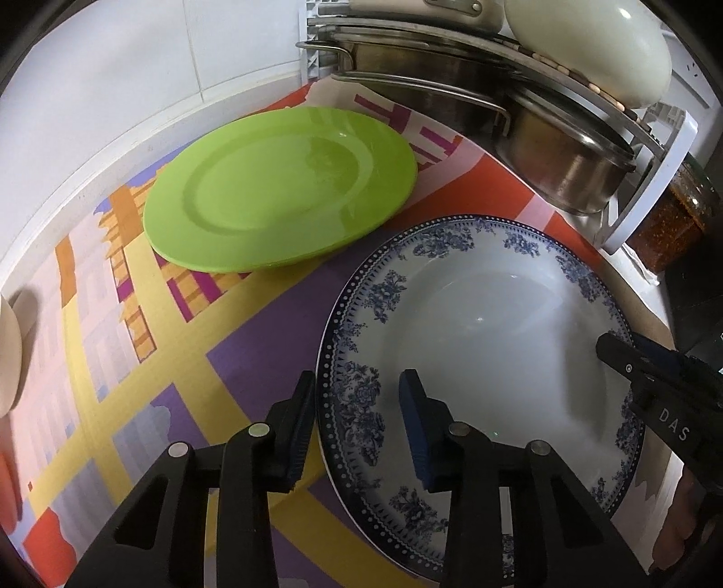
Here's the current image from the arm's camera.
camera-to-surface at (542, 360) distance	12.9 cm
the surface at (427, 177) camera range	19.9 cm
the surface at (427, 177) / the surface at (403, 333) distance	13.9 cm
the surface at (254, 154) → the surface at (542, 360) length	26.4 cm
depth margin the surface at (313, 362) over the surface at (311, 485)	2.7 cm
